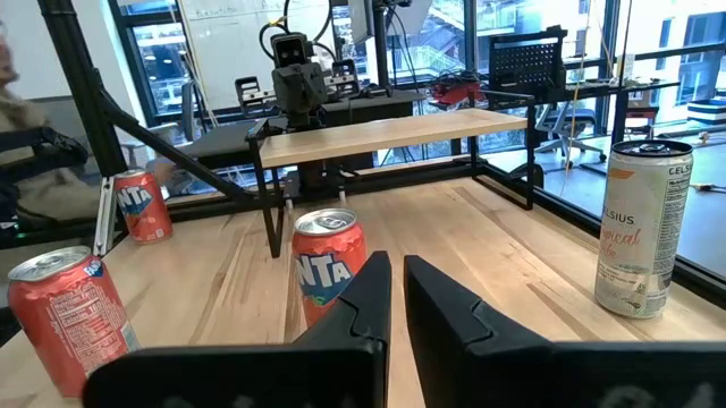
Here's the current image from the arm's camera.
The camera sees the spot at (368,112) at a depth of 1128 mm.
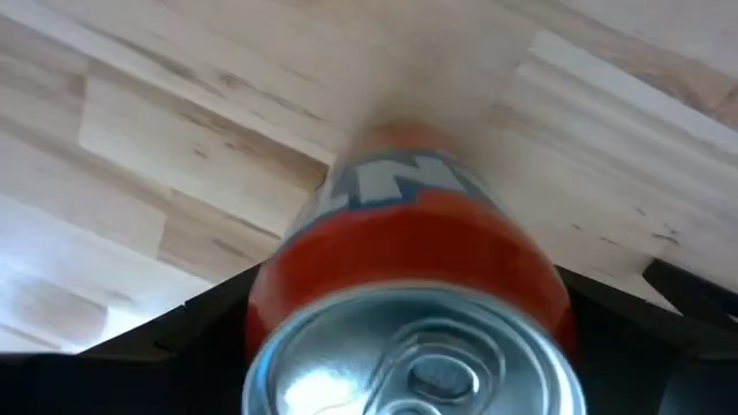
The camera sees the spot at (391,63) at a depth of 154 mm.
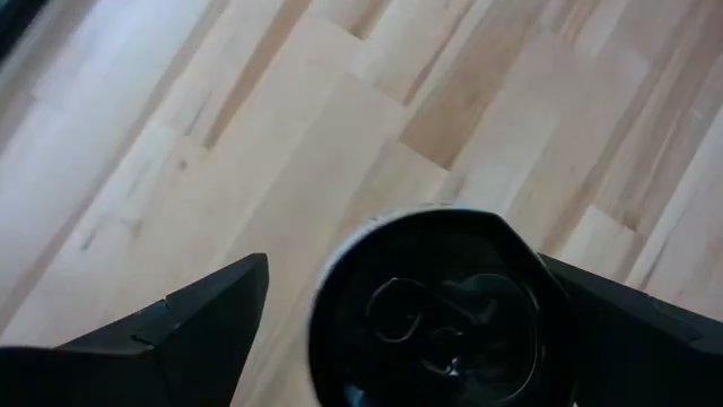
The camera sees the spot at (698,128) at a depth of 238 mm.
